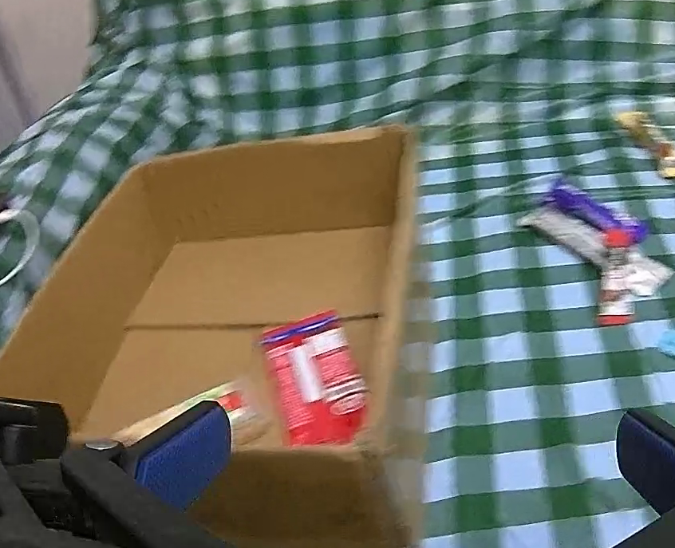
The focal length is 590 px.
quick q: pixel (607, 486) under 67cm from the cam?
yes
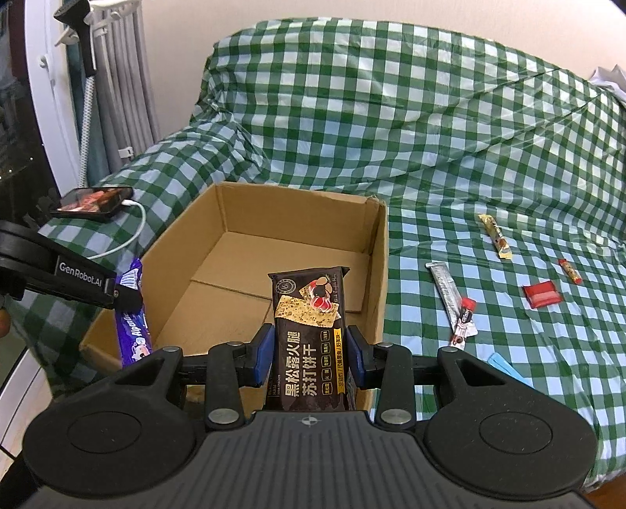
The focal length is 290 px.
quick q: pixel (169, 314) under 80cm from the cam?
yes
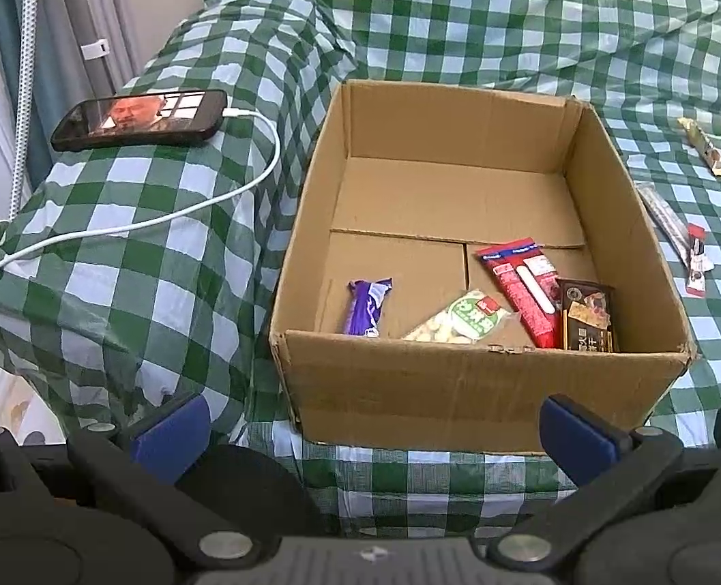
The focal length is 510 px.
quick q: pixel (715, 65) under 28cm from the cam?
no
